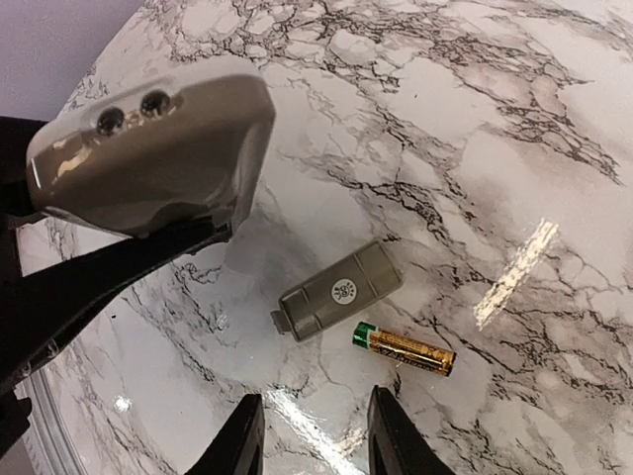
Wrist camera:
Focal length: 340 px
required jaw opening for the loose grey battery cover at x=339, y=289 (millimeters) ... 23
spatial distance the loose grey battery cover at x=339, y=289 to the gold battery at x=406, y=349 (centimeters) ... 4.0
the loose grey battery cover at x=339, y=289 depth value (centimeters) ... 14.9
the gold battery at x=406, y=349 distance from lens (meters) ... 0.125
